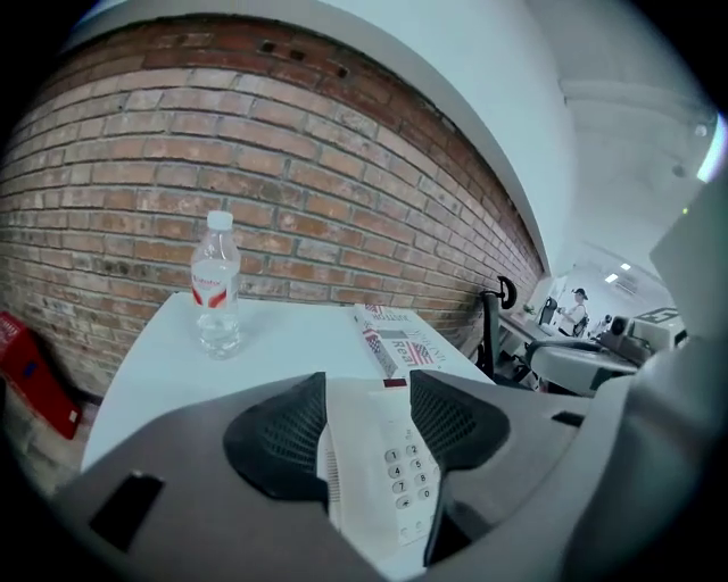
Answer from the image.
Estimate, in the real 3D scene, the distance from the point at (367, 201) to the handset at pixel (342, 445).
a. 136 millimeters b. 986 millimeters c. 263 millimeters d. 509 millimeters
d
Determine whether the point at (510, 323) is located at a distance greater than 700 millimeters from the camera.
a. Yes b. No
a
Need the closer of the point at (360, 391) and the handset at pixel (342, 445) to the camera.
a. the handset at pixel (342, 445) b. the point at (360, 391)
a
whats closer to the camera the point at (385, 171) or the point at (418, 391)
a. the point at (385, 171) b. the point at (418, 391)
b
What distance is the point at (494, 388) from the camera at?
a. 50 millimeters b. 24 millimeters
a
